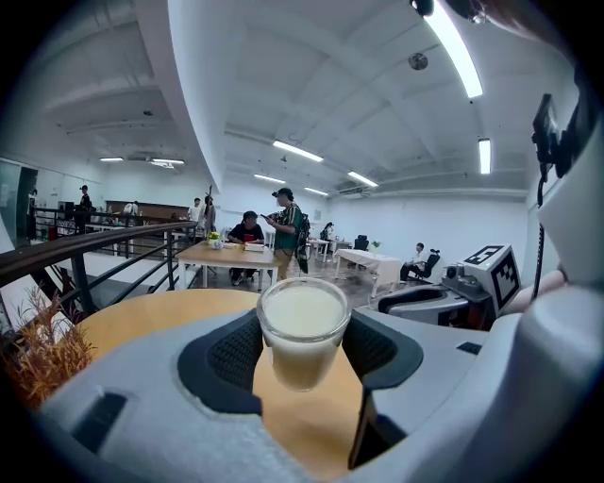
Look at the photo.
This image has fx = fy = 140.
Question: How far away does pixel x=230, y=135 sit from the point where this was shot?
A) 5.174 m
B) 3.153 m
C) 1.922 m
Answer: B

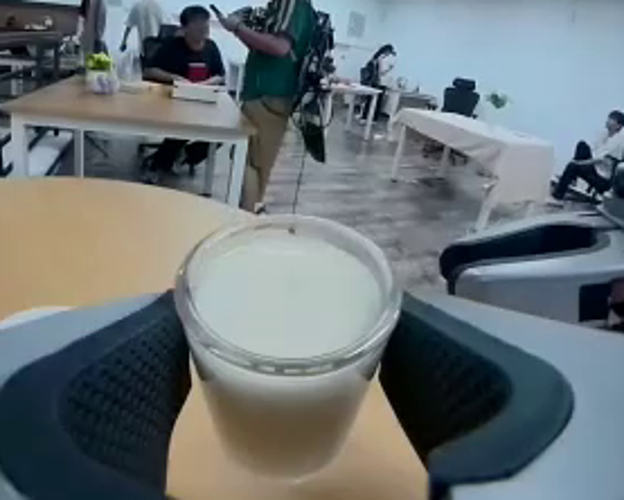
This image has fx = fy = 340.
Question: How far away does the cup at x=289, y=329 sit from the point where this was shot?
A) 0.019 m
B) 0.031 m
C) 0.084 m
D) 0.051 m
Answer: C

